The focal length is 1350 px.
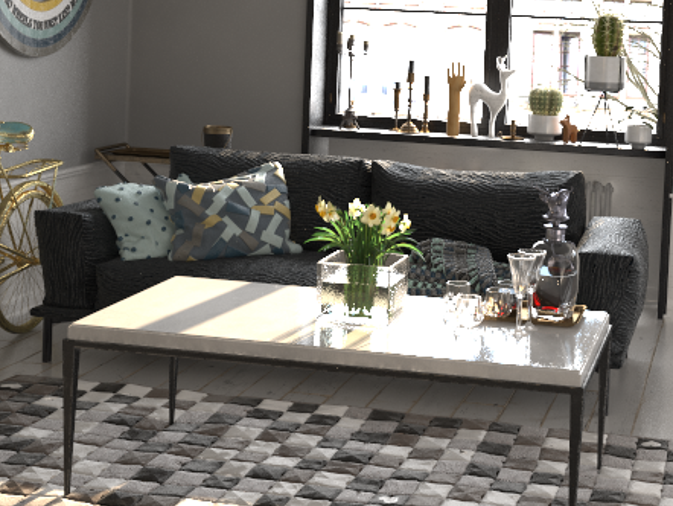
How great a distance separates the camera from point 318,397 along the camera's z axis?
5.04m

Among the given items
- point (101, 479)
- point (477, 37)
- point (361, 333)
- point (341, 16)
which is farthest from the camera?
point (477, 37)

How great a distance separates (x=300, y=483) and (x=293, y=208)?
1710 millimetres

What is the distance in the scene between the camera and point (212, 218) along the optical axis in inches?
211

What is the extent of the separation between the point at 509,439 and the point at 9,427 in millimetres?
1607

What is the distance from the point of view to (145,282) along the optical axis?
5.24 metres

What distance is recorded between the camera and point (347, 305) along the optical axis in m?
3.95

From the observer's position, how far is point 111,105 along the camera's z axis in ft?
22.4

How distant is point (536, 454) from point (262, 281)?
132 cm

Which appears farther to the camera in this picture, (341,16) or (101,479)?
(341,16)

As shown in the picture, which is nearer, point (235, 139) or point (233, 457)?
point (233, 457)

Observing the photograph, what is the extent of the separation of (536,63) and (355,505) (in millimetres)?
34039

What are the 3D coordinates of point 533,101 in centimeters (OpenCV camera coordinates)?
(95, -73, 644)

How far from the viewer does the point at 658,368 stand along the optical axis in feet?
18.0

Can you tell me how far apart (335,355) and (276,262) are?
65.3 inches

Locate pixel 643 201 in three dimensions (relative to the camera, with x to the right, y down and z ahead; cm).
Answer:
(151, -24, 657)

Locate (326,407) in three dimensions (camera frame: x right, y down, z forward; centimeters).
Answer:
(-3, 53, 483)

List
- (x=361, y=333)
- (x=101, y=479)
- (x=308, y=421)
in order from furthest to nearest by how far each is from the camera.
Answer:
(x=308, y=421), (x=101, y=479), (x=361, y=333)

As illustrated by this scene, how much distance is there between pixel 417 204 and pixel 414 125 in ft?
4.25

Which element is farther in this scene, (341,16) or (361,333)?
(341,16)

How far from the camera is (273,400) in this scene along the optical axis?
4.92 meters

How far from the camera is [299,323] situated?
13.0 ft

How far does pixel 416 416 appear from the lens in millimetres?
4752
